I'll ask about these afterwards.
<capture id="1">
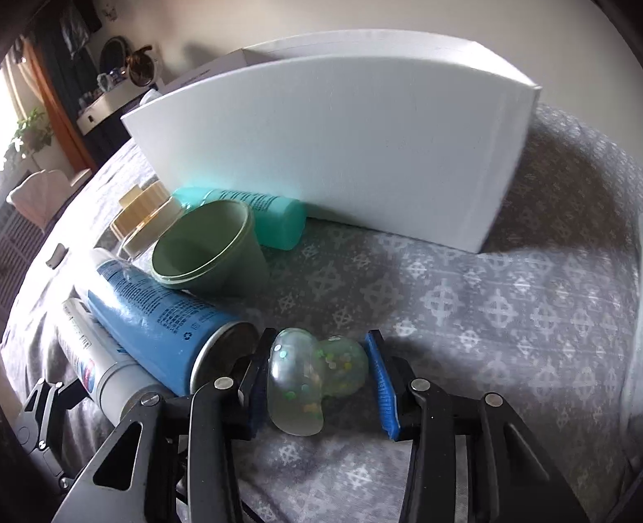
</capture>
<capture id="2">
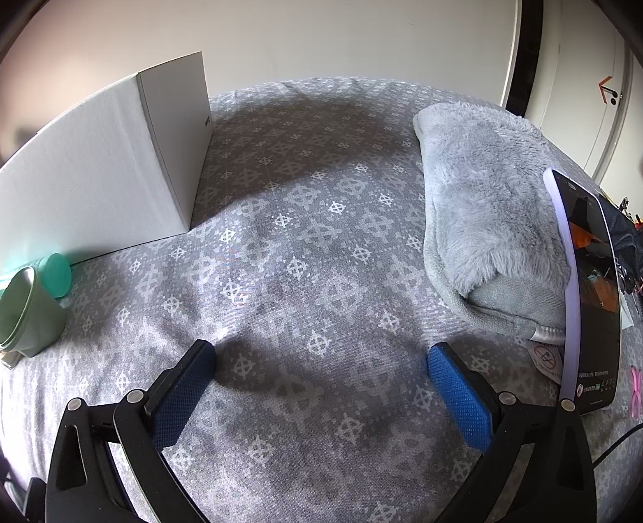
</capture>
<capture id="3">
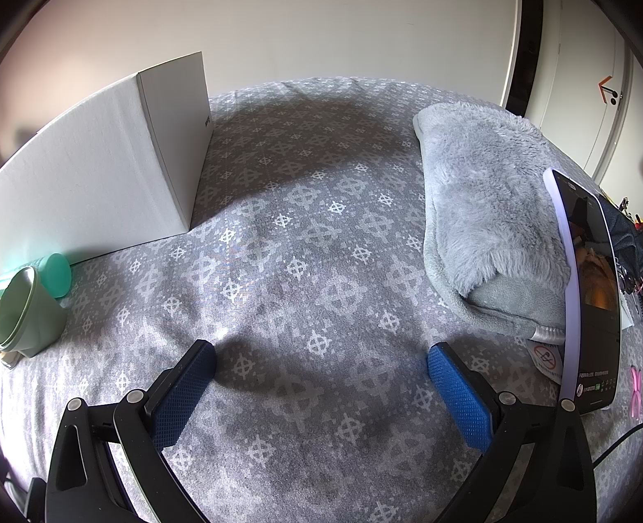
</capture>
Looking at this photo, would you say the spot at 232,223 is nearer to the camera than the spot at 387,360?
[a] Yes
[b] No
b
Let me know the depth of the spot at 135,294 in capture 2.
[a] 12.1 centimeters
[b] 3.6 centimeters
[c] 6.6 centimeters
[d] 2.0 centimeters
a
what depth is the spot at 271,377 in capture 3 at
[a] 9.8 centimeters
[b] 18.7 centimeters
a
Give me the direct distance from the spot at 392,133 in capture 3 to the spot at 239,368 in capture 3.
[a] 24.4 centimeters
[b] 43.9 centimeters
a
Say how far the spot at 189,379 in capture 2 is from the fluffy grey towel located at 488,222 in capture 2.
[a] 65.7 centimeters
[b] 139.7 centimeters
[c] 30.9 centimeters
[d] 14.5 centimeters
d
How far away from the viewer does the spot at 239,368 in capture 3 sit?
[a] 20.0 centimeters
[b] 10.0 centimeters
b
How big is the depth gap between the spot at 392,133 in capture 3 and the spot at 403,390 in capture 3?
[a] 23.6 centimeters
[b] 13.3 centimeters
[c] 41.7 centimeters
b
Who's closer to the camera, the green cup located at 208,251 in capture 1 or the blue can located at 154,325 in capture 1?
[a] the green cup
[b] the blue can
b
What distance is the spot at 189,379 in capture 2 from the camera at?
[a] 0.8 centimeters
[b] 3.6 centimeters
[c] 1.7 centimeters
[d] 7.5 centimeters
d
